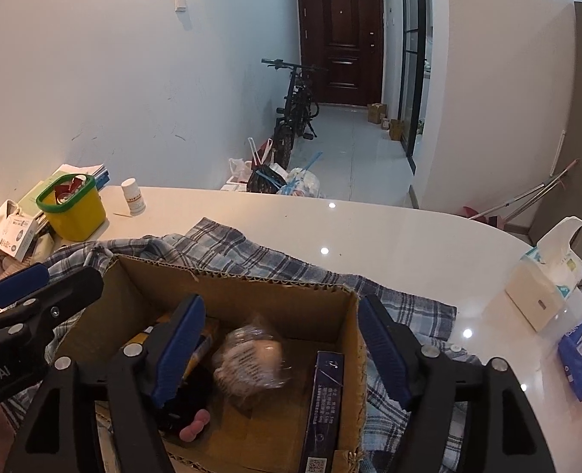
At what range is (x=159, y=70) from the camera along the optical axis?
2.726ft

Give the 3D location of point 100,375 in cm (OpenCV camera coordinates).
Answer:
(-6.0, 4.5, 5.9)

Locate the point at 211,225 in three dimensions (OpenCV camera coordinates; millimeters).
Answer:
(-119, -16, 384)

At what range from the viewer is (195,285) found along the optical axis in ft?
0.64

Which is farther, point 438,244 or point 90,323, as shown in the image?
point 438,244

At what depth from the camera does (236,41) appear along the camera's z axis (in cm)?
138.1

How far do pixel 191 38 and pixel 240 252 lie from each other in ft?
4.05

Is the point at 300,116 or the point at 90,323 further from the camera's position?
the point at 300,116

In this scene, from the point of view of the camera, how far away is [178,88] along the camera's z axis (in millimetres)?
991

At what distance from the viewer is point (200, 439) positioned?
0.531ft

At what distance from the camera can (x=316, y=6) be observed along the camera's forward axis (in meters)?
2.63

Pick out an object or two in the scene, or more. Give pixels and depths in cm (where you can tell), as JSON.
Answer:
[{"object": "tissue box", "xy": [542, 289]}, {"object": "glossy white table", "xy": [366, 233], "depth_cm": 36.7}, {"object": "bicycle", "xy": [297, 105], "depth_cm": 206.2}, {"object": "crinkled clear plastic packet", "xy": [250, 362]}, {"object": "slim dark blue carton", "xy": [323, 410], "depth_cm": 14.5}, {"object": "dark wooden door", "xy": [340, 36], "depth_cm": 289.5}]

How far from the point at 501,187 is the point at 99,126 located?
6.690ft

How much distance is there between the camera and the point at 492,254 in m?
0.32

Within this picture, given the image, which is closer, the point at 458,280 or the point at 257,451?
the point at 257,451

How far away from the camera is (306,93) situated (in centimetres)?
220.1

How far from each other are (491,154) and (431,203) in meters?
0.51

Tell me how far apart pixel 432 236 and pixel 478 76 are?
1229 mm
